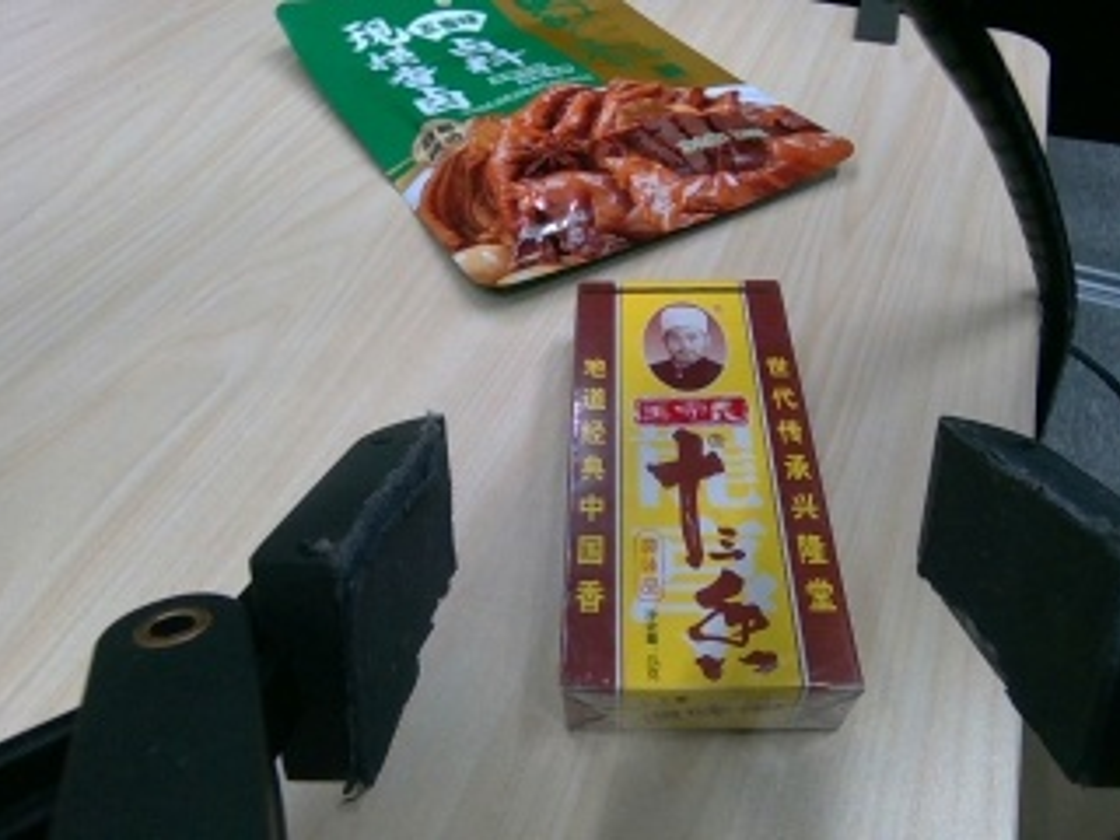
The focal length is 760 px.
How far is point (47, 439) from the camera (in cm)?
21.1
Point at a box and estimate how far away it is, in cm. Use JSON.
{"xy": [708, 638], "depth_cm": 14.9}
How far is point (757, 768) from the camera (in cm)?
15.7
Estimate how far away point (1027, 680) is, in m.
0.08
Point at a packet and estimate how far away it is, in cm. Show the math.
Pixel: (565, 138)
Edges: (362, 143), (848, 143)
Size in the image = 848 - 362 = 486 px
Real size ≈ 19.1 cm
Depth = focal length · real size / size in the image = 760 · 19.1 / 486 = 29.9 cm
